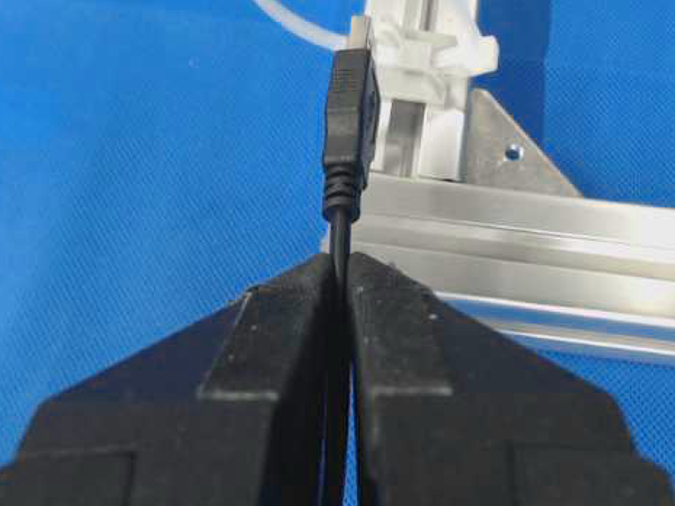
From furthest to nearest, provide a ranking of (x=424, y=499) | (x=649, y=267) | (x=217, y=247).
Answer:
(x=217, y=247) > (x=649, y=267) > (x=424, y=499)

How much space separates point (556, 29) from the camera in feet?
0.914

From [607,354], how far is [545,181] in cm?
4.5

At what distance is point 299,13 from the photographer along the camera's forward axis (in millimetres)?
284

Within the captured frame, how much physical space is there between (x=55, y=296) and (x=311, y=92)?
91 mm

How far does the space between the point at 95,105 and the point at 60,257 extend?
0.048 metres

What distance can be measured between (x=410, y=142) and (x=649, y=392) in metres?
0.085

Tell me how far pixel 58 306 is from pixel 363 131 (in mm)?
119

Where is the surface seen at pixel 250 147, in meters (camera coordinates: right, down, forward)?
(-0.024, -0.030, 0.266)

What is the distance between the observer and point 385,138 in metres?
0.235

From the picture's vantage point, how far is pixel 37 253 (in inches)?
9.99

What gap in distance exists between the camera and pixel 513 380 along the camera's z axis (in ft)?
0.290

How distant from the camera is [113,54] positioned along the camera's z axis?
0.280 metres

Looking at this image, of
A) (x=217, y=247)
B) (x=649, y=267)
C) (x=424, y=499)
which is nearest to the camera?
(x=424, y=499)

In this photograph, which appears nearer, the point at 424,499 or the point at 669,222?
the point at 424,499

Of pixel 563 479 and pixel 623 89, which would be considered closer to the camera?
pixel 563 479

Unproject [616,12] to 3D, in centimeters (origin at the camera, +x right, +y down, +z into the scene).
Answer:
(8.3, -7.2, 28.1)

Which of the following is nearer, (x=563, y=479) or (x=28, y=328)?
(x=563, y=479)

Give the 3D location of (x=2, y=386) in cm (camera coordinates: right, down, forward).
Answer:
(-8.4, 3.4, 23.9)

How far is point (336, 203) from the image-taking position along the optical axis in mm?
160

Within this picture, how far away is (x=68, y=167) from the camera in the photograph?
26.4 centimetres

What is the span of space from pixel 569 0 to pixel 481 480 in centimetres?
23.9

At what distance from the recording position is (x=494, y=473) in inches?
2.85
